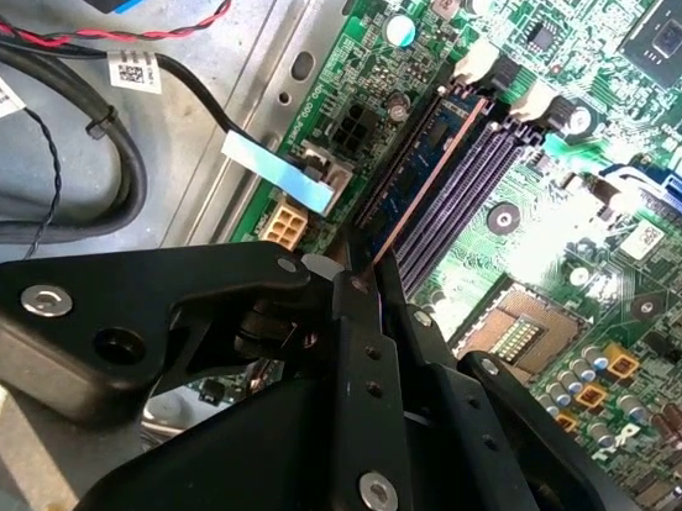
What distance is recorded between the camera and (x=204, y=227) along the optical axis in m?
0.18

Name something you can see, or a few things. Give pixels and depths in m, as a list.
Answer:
- ram (435,161): 0.139 m
- white slot clips (478,59): 0.134 m

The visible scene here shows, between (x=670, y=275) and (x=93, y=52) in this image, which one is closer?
(x=93, y=52)

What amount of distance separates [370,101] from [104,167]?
0.10 m

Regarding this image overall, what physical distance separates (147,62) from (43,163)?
0.06 metres

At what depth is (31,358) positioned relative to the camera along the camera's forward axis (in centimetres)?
6.2

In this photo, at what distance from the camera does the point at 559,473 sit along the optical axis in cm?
9.1

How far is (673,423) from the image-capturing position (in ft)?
0.70

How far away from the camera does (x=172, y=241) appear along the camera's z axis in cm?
18.6

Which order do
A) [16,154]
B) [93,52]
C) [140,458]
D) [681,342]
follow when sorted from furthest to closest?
[681,342] > [16,154] > [93,52] > [140,458]

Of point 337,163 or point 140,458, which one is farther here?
point 337,163

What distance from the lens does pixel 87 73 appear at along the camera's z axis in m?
0.15

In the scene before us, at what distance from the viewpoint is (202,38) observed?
15.8 centimetres

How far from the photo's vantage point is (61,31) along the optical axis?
0.15m

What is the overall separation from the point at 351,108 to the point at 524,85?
2.17 inches

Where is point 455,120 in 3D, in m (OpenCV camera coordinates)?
(0.032, -0.038, 0.138)

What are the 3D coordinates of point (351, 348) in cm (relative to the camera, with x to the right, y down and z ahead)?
(0.2, 1.7, 9.0)
